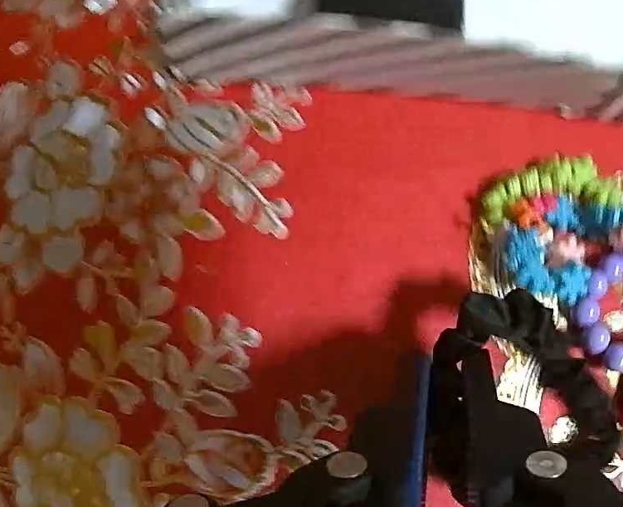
> What depth would a depth sensor at the camera report for the point at (367,221) in centimetres? Say it as you would aloud.
sixteen centimetres
> Find the real distance, not the image one, between the point at (273,288) and the point at (445,310). Report lengths in centimetres. Say it as you would aloud.
five centimetres
> I want to know how far the point at (77,382) is from the point at (401,314). Report lengths in centimetres. Say it as you would aloud.
ten centimetres
> depth from camera for the point at (273,288)
Report lengths in centimetres. Say it as you would aloud.
fifteen centimetres
> Any idea how far the point at (367,221) is from the point at (74,306) in centimetres? Say it as you would aloud.
ten centimetres
> Is the camera more than 25 centimetres away from the point at (401,314)? True or false?
false
